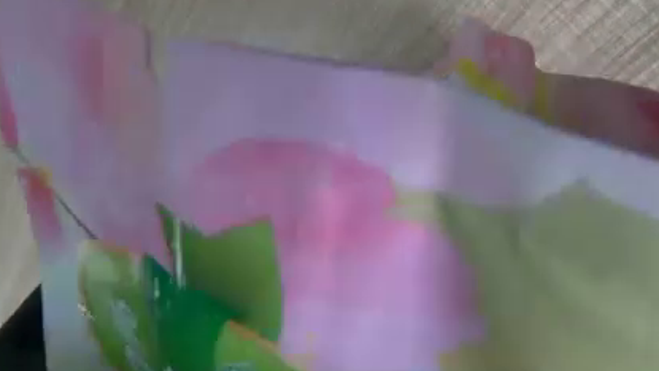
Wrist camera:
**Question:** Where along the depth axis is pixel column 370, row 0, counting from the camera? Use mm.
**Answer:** 174mm

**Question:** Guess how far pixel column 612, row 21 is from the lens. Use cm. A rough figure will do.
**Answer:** 15cm

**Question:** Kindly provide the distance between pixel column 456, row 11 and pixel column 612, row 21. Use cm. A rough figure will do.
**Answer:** 4cm

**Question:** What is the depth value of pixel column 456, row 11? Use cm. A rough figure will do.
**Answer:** 17cm

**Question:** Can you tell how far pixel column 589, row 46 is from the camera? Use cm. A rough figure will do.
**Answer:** 15cm

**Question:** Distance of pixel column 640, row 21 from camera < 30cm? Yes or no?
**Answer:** yes

